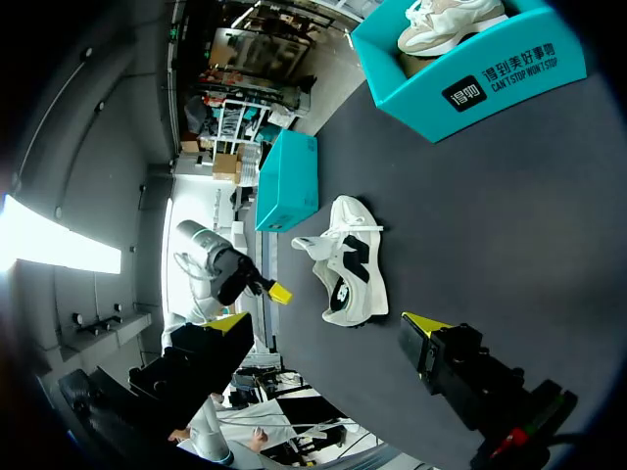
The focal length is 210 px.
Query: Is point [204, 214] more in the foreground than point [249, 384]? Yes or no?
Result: no
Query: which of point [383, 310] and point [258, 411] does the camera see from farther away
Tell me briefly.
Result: It would be point [258, 411].
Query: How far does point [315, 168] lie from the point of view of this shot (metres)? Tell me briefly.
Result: Its depth is about 0.7 meters.
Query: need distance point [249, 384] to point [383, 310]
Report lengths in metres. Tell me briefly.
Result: Roughly 2.5 meters.
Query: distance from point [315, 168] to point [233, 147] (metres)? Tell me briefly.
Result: Close to 4.1 meters.
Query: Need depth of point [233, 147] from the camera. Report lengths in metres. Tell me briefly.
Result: Around 3.8 meters.
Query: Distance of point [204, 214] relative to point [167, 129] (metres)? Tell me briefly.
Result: Somewhere around 2.2 meters.
